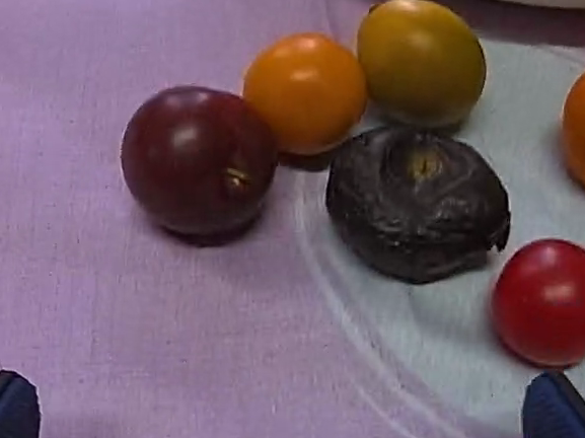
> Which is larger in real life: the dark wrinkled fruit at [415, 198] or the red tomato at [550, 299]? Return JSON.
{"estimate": "dark wrinkled fruit"}
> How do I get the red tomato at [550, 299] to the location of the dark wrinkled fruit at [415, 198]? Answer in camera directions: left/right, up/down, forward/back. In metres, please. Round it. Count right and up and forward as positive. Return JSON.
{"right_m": -0.03, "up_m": 0.02, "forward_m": 0.02}
